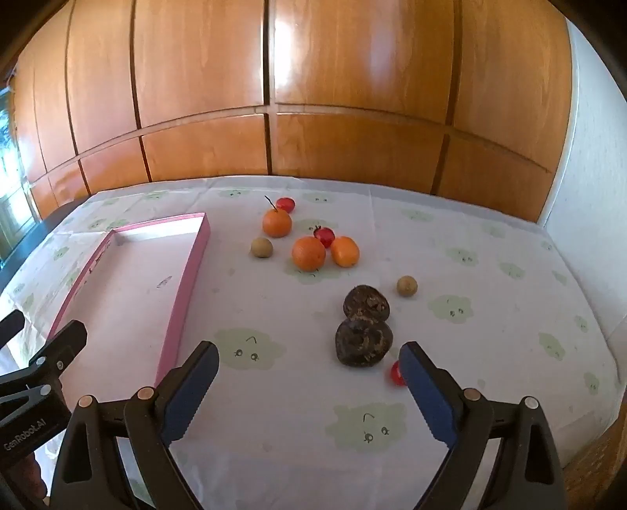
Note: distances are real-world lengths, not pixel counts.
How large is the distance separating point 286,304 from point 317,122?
370 mm

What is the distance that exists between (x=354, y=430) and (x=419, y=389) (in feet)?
0.27

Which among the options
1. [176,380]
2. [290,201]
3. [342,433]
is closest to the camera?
[176,380]

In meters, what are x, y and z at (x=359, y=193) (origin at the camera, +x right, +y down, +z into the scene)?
(0.078, -0.125, 0.353)

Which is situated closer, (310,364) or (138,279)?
(310,364)

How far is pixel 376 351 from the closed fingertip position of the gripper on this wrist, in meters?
0.06

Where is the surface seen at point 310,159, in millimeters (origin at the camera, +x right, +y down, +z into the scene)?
(2, -234, 454)

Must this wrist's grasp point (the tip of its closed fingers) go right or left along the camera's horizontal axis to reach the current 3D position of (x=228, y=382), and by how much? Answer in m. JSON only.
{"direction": "left", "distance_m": 0.060}

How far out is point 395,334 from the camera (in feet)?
0.63

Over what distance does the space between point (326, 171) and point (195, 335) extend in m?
0.41

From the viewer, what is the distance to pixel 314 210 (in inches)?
12.31

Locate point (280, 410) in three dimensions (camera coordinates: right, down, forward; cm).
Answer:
(-1.9, 9.3, 14.5)

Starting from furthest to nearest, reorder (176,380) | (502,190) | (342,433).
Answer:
(502,190) → (342,433) → (176,380)

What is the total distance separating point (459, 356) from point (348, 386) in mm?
106

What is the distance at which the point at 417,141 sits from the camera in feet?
1.29

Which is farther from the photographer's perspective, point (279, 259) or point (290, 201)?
point (290, 201)

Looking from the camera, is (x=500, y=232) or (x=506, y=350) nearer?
(x=506, y=350)

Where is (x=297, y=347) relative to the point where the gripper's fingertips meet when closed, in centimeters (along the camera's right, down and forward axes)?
(-1.0, 2.1, 5.1)

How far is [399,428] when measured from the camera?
13.6 cm

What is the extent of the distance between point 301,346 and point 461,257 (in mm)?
232

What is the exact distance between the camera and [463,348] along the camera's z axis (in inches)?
7.06

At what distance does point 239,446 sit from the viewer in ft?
0.41

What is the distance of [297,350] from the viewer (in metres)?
0.18

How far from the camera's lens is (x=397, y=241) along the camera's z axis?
0.28 meters

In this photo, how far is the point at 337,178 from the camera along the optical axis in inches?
18.87

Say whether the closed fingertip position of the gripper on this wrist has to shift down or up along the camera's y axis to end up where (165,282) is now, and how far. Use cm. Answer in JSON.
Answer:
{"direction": "up", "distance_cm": 2.8}

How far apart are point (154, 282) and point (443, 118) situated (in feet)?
1.79
